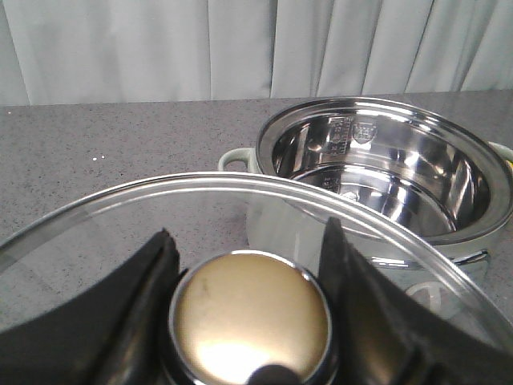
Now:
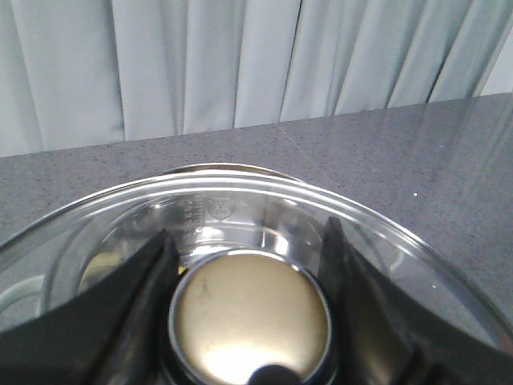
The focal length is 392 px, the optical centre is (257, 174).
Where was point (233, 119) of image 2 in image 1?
[362, 86]
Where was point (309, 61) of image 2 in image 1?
[441, 35]
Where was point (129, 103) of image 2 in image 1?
[279, 65]
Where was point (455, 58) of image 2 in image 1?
out of view
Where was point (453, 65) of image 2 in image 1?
out of view
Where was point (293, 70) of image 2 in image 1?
[425, 43]
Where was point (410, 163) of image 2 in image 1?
out of view
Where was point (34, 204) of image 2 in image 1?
[207, 133]
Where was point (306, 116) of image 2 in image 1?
[431, 90]
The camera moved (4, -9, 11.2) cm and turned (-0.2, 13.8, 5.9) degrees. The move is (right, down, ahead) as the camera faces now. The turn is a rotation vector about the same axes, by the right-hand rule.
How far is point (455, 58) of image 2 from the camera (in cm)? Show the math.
Same point in image 1: out of view, so can't triangulate
Depth ≈ 85.0 cm
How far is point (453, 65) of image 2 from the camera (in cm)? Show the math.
Same point in image 1: out of view, so can't triangulate
Depth ≈ 85.9 cm
